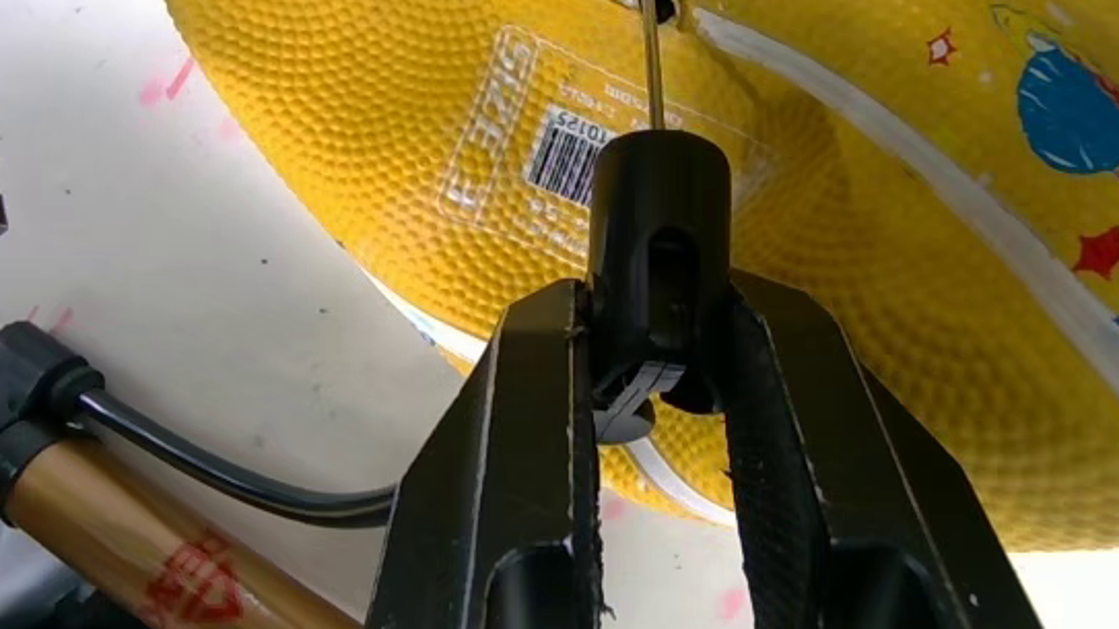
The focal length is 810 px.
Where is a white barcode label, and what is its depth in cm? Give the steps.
Pixel: (573, 155)
Opposite edges: (554, 192), (584, 118)
Apparent span = √((584 − 554)² + (192 − 118)²) = 80 px
True span ≈ 1.3 cm
Distance = focal length × true span / apparent span = 810 × 1.3 / 80 = 13.2 cm
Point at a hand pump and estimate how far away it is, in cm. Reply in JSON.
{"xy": [139, 553], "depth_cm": 23.3}
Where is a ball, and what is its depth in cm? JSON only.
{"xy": [899, 155], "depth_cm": 9.8}
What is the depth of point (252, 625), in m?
0.224
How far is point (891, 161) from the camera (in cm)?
9.9
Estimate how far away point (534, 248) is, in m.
0.134
